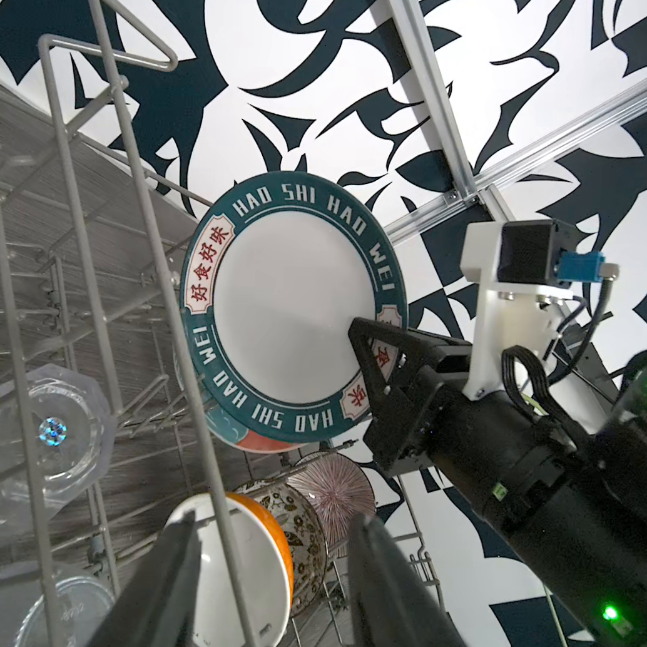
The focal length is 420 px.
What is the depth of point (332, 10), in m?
0.53
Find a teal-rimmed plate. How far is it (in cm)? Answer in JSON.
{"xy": [285, 311], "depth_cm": 34.7}
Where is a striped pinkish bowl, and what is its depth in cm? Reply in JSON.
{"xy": [333, 490], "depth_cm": 47.6}
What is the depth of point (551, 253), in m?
0.21
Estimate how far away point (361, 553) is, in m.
0.08
